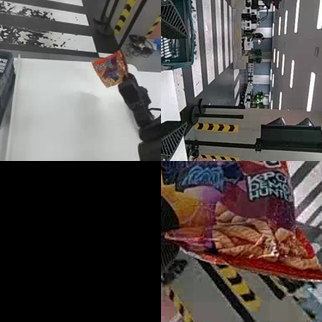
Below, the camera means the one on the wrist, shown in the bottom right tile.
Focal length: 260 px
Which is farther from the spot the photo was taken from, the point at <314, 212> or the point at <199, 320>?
the point at <314, 212>
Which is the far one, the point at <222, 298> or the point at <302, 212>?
the point at <302, 212>
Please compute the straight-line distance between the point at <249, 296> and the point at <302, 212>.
2.06 meters
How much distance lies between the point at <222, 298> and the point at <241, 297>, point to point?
0.21 meters
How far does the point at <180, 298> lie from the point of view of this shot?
2.55 meters
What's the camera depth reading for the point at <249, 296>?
2.26 meters
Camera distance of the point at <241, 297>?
2.26 meters
